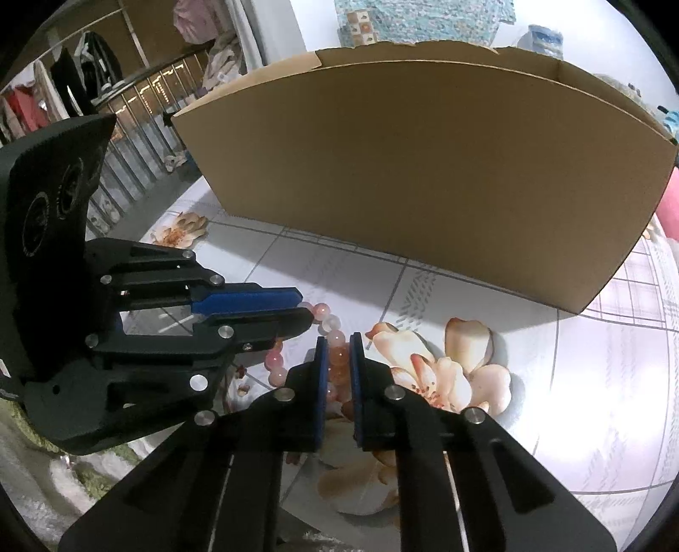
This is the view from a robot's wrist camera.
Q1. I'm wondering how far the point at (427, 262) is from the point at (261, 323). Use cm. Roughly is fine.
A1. Roughly 10 cm.

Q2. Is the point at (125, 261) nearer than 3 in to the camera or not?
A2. No

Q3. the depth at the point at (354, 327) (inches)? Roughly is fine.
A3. Depth: 5 in.

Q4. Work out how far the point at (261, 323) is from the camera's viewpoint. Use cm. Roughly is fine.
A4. The camera is 12 cm from the point at (261, 323).

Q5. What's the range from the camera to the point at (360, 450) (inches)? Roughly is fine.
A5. The camera is 4 in from the point at (360, 450).

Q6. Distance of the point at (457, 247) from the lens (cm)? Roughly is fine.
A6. Maybe 12 cm.

